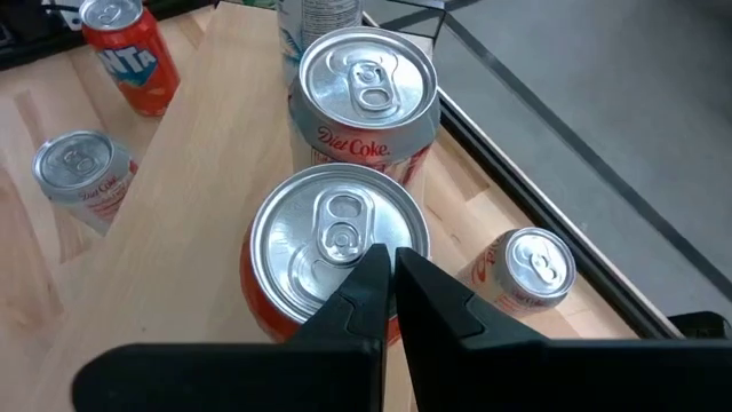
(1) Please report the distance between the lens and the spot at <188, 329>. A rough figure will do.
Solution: 21 cm.
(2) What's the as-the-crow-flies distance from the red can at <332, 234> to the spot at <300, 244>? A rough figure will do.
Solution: 1 cm.
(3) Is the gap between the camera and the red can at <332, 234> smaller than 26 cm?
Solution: Yes.
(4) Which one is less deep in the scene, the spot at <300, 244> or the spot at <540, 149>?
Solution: The spot at <300, 244>.
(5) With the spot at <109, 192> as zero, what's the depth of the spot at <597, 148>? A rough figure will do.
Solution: 132 cm.
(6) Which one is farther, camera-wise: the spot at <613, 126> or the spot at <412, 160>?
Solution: The spot at <613, 126>.
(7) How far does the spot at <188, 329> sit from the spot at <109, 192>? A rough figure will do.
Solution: 14 cm.
